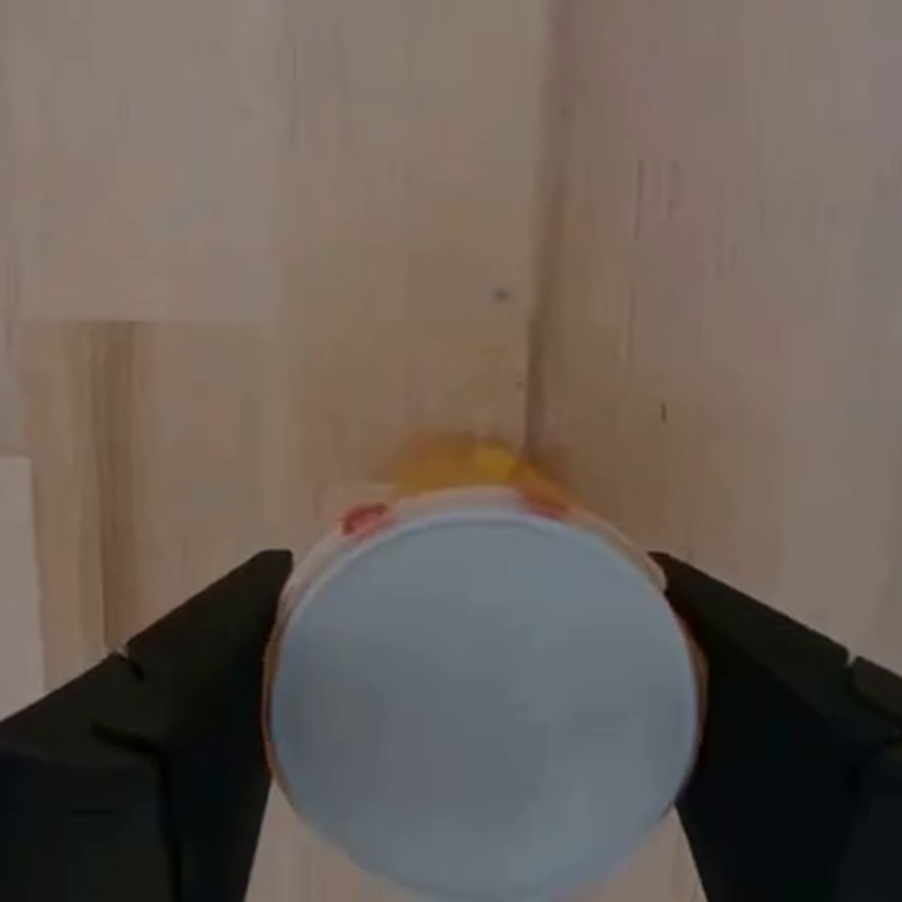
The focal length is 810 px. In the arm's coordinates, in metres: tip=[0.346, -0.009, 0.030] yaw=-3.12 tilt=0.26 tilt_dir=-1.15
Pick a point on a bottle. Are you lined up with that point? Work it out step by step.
Bottle: pixel (482, 682)
Going straight down, the gripper lands at: (469, 600)
Gap right in the picture ≈ 0.002 m
Gap up in the picture ≈ -0.001 m
Picture right, in the arm's axes = (cos(yaw), sin(yaw)) = (cos(-3.12), sin(-3.12)) = (-1.000, -0.022)
Picture up, in the arm's axes = (-sin(yaw), cos(yaw)) = (0.022, -1.000)
Move = gap right × picture right + gap up × picture up = 0.002 × (-1.000, -0.022) + (-0.001) × (0.022, -1.000) = (-0.002, 0.001) m
New position = tip + move = (0.346, -0.009) + (-0.002, 0.001) = (0.344, -0.008) m
Length of the move = √((-0.002)² + 0.001²) = 0.002 m
Lined up (within 0.02 m)? 0.002 < 0.02, so yes
